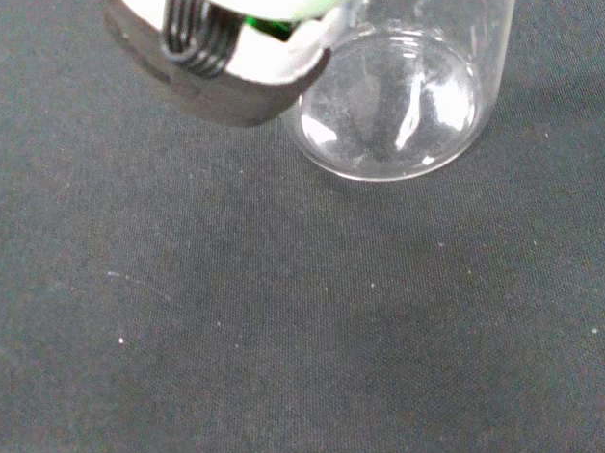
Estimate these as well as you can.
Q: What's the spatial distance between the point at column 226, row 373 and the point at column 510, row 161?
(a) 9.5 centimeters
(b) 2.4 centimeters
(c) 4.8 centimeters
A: a
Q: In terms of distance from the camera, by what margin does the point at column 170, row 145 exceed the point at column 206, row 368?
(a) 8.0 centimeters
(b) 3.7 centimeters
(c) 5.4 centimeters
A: b
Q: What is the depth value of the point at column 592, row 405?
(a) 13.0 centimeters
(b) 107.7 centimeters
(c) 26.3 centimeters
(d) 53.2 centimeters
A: a
